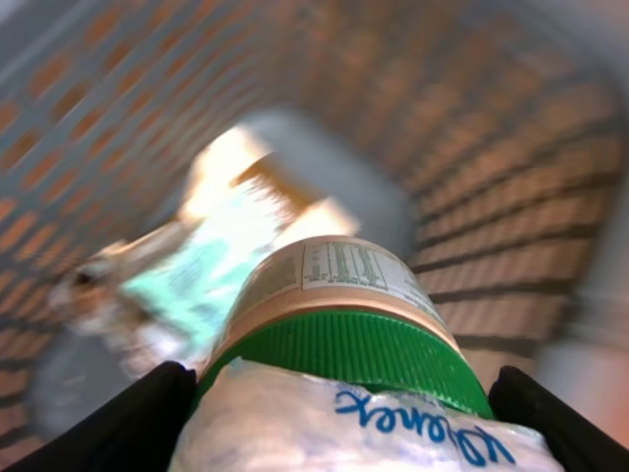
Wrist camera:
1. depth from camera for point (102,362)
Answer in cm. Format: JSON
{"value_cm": 37.3}
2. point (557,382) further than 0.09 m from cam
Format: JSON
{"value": true}
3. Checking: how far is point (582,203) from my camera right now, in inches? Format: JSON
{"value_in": 9.2}
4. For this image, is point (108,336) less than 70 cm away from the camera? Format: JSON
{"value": true}
